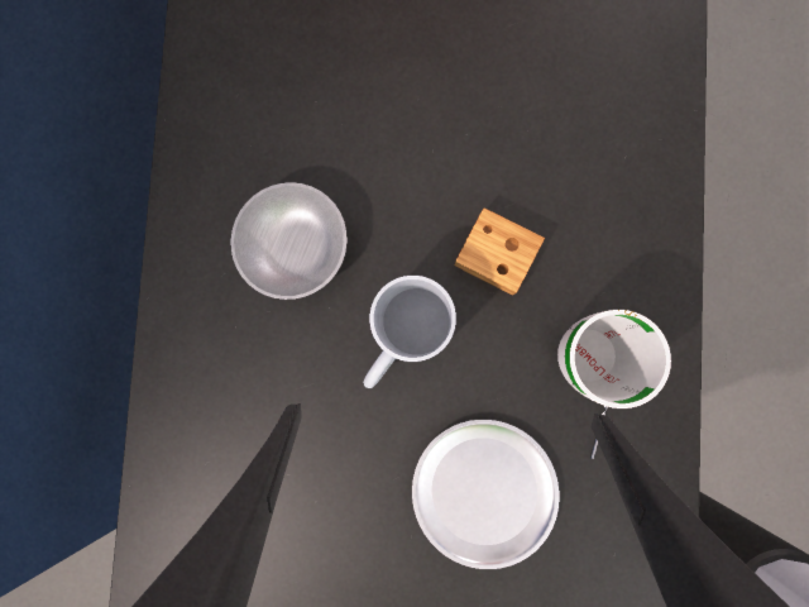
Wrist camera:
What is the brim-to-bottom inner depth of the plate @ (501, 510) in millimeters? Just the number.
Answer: 7
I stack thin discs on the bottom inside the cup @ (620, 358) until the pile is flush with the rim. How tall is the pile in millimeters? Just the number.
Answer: 75
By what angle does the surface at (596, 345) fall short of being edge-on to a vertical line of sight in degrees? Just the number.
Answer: 90
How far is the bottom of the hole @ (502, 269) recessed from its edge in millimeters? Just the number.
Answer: 21
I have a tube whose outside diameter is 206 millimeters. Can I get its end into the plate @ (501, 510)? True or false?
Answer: false
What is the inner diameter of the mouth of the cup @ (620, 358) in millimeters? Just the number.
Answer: 67
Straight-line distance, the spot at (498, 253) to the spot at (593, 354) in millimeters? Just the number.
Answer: 126
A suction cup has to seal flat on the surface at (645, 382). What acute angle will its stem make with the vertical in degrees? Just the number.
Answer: 87
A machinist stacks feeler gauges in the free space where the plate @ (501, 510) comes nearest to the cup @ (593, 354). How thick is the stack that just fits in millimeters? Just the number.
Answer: 61
